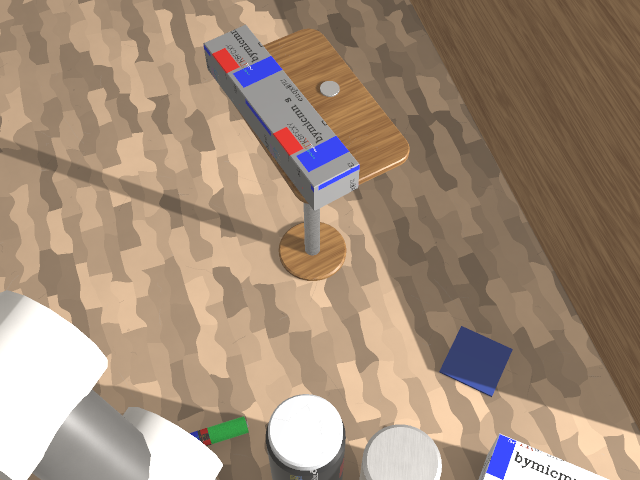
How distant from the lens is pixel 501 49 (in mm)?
1483

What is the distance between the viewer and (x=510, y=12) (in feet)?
4.629

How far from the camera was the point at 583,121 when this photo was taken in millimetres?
1273

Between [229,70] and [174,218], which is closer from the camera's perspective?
[229,70]

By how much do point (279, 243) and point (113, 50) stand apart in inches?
15.83

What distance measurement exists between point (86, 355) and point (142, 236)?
0.415m

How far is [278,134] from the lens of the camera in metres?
0.738

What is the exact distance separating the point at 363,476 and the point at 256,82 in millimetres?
378

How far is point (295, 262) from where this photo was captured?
1.014 metres

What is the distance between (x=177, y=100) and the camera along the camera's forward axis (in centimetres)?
115.5

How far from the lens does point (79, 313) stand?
38.88 inches

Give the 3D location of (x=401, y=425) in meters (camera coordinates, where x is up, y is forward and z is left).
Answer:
(-0.176, 0.806, -0.078)

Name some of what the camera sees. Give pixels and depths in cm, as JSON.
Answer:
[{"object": "coin", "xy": [329, 88], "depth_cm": 81.1}, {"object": "tile", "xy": [476, 361], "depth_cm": 95.2}]

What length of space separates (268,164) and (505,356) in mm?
386

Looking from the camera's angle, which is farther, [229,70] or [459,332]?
[459,332]

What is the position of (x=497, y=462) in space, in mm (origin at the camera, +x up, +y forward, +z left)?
(-217, 825, -173)

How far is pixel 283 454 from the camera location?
0.758m

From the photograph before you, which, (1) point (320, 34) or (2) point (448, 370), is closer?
(1) point (320, 34)
